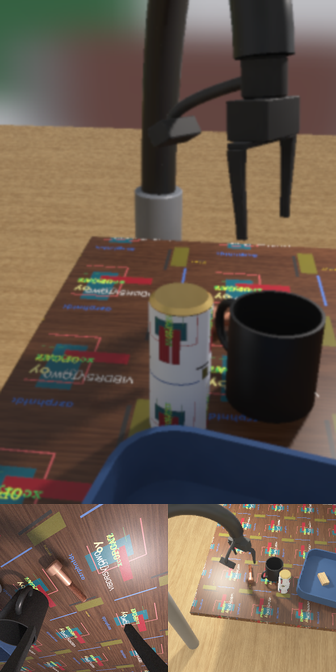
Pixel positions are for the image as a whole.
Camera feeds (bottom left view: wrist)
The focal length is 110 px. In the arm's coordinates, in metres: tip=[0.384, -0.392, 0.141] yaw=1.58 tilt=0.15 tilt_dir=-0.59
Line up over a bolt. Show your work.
Bolt: pixel (65, 579)
Spot straight below the gripper: (80, 578)
Error right in the image ≈ -0.030 m
Error up in the image ≈ 0.009 m
Image right, in the arm's axes = (cos(yaw), sin(yaw)) = (cos(1.58), sin(1.58)) = (-0.009, 1.000)
Image up, in the arm's axes = (-sin(yaw), cos(yaw)) = (-1.000, -0.009)
Move = error right × image right + error up × image up = -0.030 × (-0.009, 1.000) + 0.009 × (-1.000, -0.009) = (-0.009, -0.030) m
Goal = tip + move = (0.384, -0.392) + (-0.009, -0.030) = (0.375, -0.422) m
Distance to move = √((-0.009)² + (-0.030)²) = 0.031 m
Already lined up (within 0.02 m)? 0.031 ≥ 0.02, so no
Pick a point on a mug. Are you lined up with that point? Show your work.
Mug: pixel (25, 617)
Spot straight below the gripper: (80, 578)
Error right in the image ≈ -0.095 m
Error up in the image ≈ -0.037 m
Image right, in the arm's axes = (cos(yaw), sin(yaw)) = (cos(1.58), sin(1.58)) = (-0.009, 1.000)
Image up, in the arm's axes = (-sin(yaw), cos(yaw)) = (-1.000, -0.009)
Move = error right × image right + error up × image up = -0.095 × (-0.009, 1.000) + (-0.037) × (-1.000, -0.009) = (0.038, -0.095) m
Goal = tip + move = (0.384, -0.392) + (0.038, -0.095) = (0.422, -0.487) m
Distance to move = √(0.038² + (-0.095)²) = 0.102 m
Lined up (within 0.02 m)? 0.102 ≥ 0.02, so no
